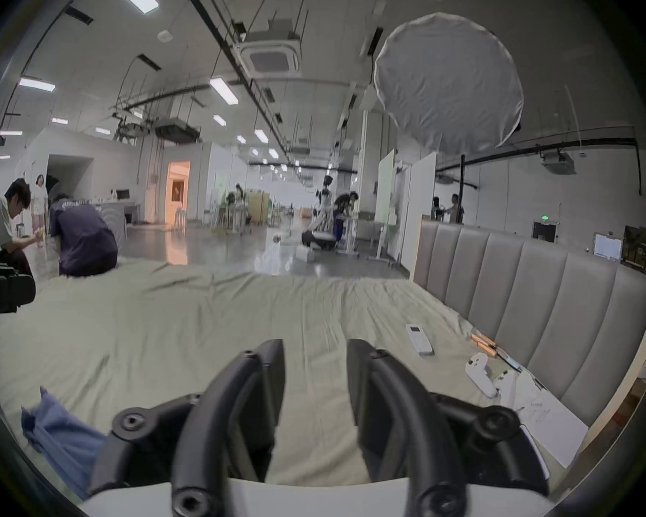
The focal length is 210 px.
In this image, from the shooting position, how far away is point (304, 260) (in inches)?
130.97

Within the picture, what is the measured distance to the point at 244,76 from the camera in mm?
3148

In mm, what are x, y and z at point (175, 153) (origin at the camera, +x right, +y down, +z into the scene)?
(-5242, -3745, 5556)

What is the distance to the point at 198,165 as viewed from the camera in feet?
19.226

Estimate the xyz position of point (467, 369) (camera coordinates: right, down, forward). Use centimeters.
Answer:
(37.0, 28.5, 40.2)

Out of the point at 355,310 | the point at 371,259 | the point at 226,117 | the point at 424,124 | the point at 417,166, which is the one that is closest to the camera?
the point at 355,310

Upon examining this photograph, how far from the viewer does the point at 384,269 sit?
10.908 ft

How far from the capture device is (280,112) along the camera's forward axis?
6.148 metres

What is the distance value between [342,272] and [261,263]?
4.068 ft

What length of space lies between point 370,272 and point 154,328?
2.879 meters

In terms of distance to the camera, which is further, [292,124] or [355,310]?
[292,124]

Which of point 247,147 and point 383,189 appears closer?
point 383,189

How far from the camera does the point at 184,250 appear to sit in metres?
3.389

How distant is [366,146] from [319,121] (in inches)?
95.42

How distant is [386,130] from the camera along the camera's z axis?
210.65 inches

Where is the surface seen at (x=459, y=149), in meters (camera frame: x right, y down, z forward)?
(0.787, -0.619, 0.917)

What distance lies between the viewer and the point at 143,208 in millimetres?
5163

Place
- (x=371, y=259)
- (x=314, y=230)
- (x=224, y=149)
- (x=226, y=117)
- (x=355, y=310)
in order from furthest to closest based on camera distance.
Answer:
(x=224, y=149) > (x=226, y=117) > (x=314, y=230) > (x=371, y=259) > (x=355, y=310)

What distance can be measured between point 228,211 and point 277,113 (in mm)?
4011

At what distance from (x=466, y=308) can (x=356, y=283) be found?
530 mm

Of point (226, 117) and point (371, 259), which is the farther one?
point (226, 117)

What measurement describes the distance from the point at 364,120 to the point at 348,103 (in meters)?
0.710

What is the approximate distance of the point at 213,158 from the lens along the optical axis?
238.51 inches
